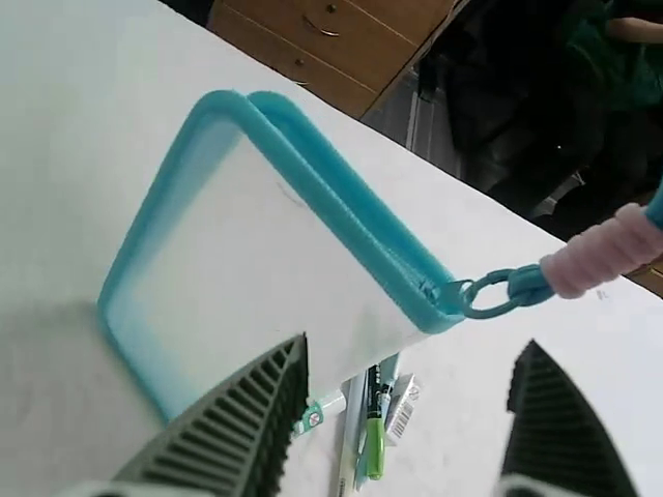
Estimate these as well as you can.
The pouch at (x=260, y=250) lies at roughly 20.7 cm from the camera.
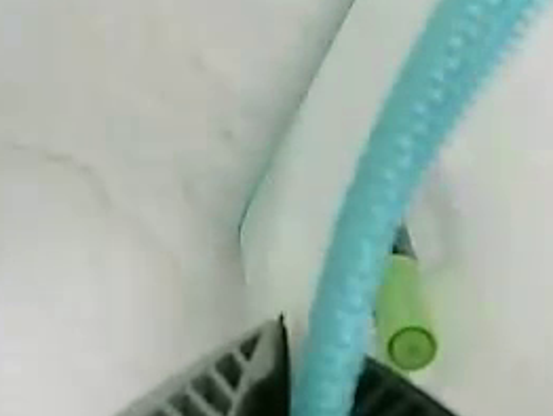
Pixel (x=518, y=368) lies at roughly 29.3 cm from the camera.
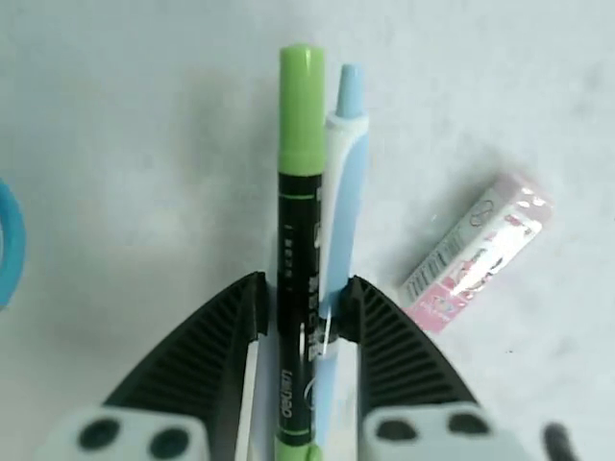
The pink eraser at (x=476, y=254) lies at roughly 15.6 cm from the camera.
